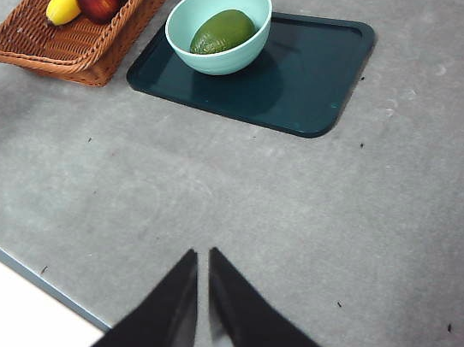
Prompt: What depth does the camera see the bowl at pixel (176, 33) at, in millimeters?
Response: About 445 millimeters.

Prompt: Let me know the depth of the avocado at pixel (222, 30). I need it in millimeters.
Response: 423 millimeters.

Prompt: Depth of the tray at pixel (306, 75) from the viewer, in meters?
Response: Estimated at 0.423 meters.

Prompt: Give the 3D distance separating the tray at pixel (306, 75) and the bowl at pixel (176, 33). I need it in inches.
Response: Somewhere around 6.1 inches.

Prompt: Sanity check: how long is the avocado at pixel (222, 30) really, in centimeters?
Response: close to 7.2 centimeters

